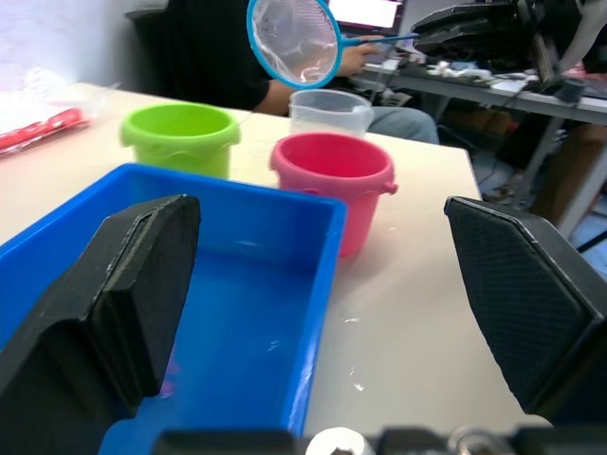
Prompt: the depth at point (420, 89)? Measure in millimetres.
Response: 1107 mm

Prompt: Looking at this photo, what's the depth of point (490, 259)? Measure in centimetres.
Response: 7.7 cm

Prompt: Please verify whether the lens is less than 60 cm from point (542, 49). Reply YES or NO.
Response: YES

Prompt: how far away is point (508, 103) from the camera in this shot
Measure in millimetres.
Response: 1043 mm

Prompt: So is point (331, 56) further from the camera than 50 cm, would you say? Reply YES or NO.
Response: NO

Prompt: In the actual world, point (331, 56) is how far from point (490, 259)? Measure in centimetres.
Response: 24.8 cm

